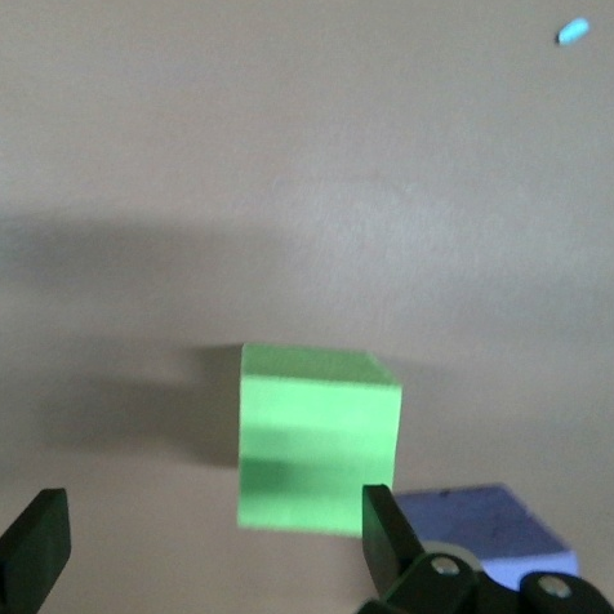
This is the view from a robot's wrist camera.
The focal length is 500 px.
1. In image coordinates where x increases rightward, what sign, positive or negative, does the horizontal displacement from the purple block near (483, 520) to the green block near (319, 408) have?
Negative
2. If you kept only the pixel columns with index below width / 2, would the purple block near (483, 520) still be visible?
No
